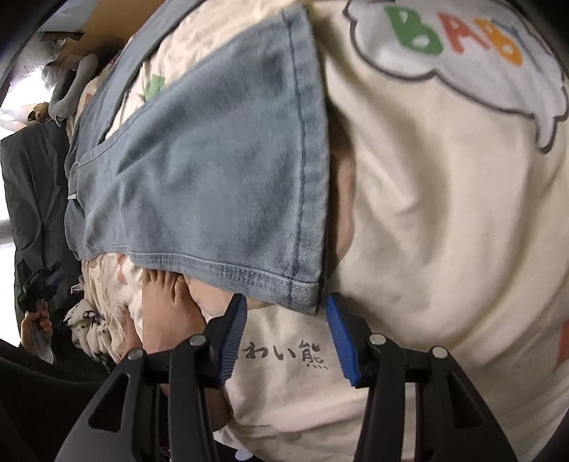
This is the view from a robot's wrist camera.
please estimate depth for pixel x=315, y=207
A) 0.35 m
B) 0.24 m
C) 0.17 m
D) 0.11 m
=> D) 0.11 m
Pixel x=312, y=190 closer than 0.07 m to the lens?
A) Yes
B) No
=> B) No
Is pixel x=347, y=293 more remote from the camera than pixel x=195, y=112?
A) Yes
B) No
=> B) No
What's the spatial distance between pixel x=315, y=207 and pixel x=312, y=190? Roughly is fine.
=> 0.01 m.
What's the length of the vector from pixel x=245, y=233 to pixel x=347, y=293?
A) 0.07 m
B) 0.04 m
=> A) 0.07 m
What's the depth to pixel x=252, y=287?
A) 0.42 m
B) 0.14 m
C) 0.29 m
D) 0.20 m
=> B) 0.14 m
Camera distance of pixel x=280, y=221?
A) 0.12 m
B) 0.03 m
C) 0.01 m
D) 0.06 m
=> A) 0.12 m
